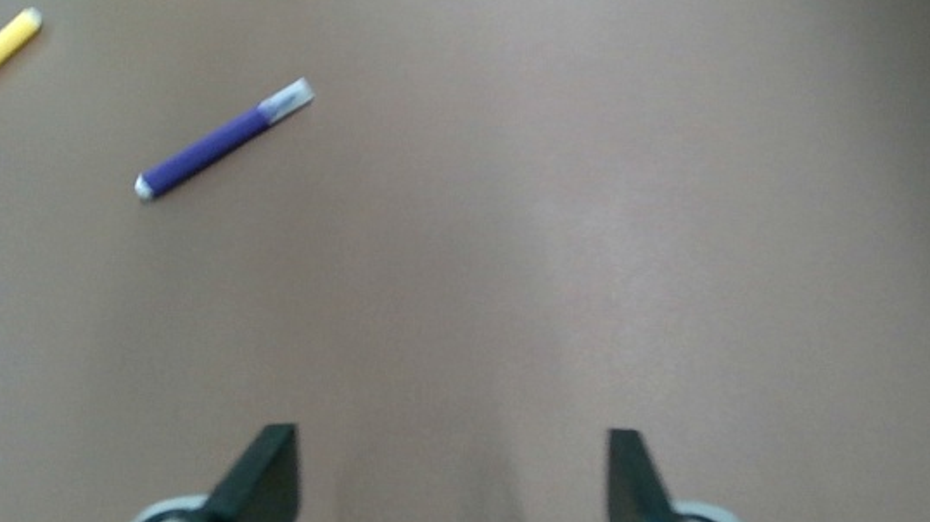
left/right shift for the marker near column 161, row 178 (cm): 21.2 left
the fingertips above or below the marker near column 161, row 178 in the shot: below
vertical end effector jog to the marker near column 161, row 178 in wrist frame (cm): 4.9 up
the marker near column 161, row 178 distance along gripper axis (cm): 28.7
